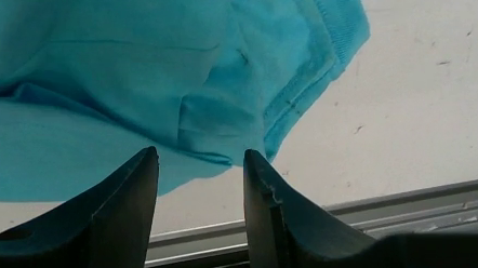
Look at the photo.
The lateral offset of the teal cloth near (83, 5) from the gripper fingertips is 3.7 cm left.
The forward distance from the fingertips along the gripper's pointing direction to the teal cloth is 3.0 cm.
